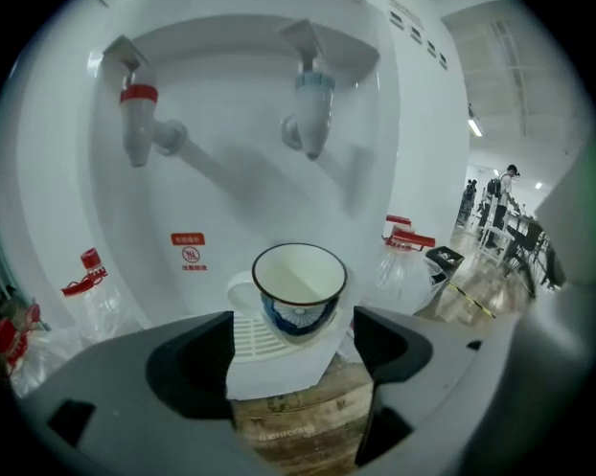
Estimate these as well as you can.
Please report the distance between the lens and pixel <226, 124>. Tell me briefly.
Roughly 8.8 centimetres from the viewpoint.
Pixel <244, 177> further away than pixel <398, 174>? Write 1 for yes and 0 for no.
0
Give me the depth of pixel <211, 177>. Tell me briefly.
10.5 centimetres or so.
Please report the distance between the lens and pixel <383, 168>. Tell me briefly.
Depth: 12.4 centimetres.
